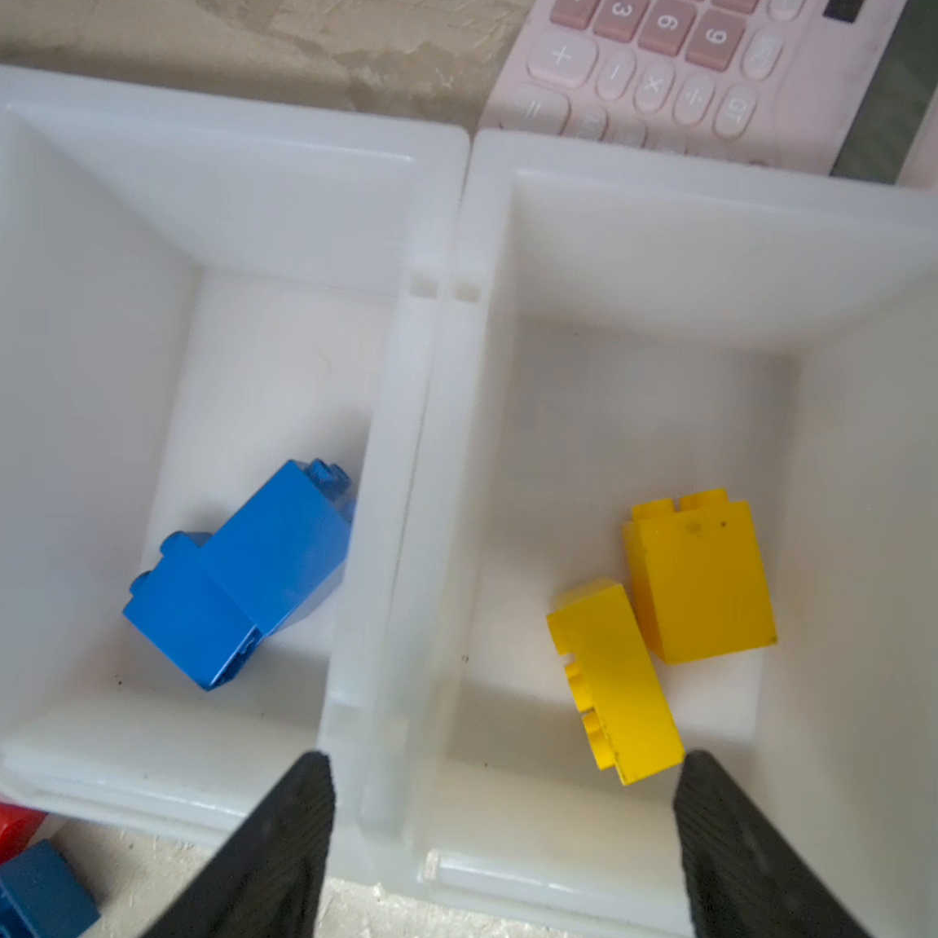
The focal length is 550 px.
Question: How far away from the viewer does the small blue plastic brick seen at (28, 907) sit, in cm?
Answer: 17.0 cm

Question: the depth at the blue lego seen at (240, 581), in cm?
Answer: 16.2 cm

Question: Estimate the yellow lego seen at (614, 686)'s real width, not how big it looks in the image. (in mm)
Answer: 24 mm

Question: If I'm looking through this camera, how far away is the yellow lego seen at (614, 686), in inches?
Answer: 6.1 in

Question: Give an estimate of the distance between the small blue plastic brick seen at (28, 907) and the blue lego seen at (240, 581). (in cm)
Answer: 11.9 cm

